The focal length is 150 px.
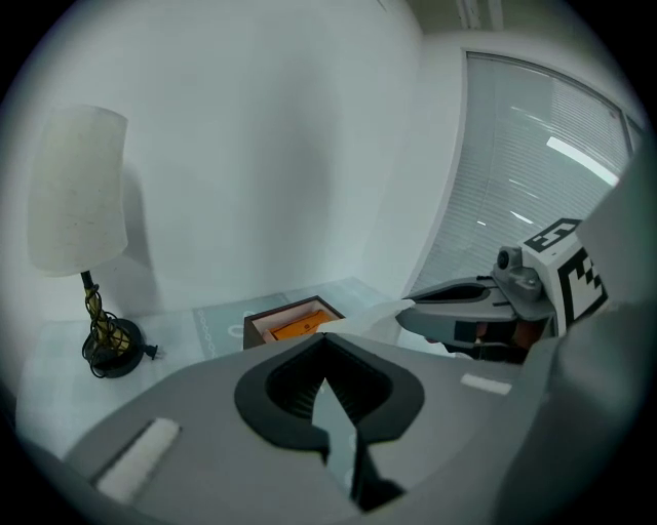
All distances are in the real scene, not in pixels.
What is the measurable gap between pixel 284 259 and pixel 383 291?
1.812 ft

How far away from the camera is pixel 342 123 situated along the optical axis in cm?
39.0

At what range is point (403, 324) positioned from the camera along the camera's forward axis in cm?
12.7

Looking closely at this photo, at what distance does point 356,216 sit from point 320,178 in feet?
0.875

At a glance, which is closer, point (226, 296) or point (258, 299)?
point (226, 296)

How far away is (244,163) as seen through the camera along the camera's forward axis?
275mm

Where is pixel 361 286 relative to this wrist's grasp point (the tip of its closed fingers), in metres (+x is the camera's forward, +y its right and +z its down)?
(0.677, 0.167, 0.079)

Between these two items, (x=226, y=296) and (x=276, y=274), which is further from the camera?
(x=276, y=274)

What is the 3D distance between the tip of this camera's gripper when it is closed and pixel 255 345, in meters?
0.214

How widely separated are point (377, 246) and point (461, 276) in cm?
43.0

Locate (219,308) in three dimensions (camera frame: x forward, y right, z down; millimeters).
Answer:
(351, -287, 124)

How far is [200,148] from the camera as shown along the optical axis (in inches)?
7.85

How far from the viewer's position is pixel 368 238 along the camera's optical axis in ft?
2.663

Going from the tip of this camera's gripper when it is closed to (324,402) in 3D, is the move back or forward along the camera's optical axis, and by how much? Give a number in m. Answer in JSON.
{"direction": "forward", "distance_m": 0.126}

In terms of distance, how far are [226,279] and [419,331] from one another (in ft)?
1.361

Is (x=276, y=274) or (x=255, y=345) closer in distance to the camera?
(x=255, y=345)

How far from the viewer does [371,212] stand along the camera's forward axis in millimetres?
726

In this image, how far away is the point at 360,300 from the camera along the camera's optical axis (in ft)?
2.128

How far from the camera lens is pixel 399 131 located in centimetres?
61.4

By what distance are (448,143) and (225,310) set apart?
1119 millimetres

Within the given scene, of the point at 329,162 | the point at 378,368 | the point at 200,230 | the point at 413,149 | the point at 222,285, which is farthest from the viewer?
the point at 413,149

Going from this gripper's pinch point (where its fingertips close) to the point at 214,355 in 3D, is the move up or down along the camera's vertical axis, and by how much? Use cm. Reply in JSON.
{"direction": "down", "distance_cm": 13.5}

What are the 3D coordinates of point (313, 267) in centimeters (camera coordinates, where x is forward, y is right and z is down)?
(58.5, -5.5, 2.2)

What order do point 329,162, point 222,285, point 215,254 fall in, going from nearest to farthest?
point 215,254, point 222,285, point 329,162

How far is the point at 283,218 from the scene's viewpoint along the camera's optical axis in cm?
41.0

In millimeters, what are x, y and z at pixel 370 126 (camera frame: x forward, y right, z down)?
(472, 161, -518)

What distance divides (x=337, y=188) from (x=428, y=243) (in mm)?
486
